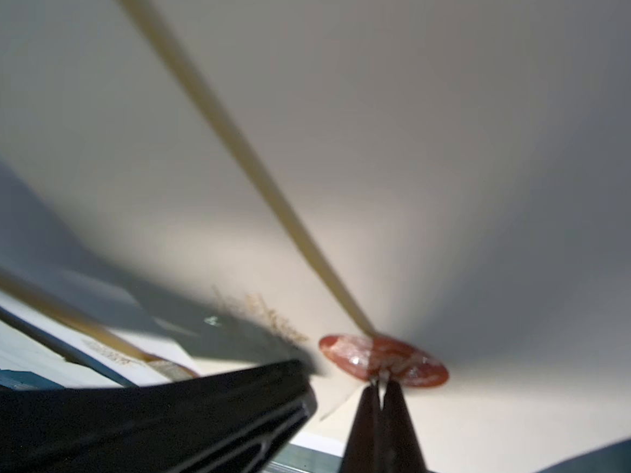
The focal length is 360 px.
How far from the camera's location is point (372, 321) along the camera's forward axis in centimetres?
7.4

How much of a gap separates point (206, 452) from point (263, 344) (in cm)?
3.2

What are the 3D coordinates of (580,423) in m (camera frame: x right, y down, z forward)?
(0.059, 0.039, 0.075)

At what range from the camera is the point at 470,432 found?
0.11 metres

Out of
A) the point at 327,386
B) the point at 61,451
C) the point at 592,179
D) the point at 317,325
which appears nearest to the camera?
the point at 592,179

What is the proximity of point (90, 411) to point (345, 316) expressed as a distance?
0.140 feet

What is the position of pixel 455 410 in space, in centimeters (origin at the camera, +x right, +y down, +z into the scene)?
(3.8, 4.3, 9.6)

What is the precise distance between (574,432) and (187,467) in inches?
3.30

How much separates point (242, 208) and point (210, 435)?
0.152 ft

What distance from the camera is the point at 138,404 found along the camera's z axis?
0.227ft

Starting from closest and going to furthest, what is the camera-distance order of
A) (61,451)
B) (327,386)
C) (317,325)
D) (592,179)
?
(592,179)
(61,451)
(317,325)
(327,386)

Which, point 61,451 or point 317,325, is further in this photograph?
point 317,325

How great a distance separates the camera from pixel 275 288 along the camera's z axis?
78mm

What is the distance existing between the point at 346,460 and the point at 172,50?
0.07 m

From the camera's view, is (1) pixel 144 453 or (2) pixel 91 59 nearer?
(2) pixel 91 59

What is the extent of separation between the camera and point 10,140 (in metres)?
0.07

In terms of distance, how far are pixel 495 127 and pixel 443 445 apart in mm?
123

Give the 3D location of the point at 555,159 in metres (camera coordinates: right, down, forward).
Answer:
(0.025, -0.007, 0.033)

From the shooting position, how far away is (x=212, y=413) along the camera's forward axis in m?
0.08

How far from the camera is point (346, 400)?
12.3cm

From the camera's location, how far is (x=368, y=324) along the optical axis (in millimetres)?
76

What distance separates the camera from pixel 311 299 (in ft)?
0.25
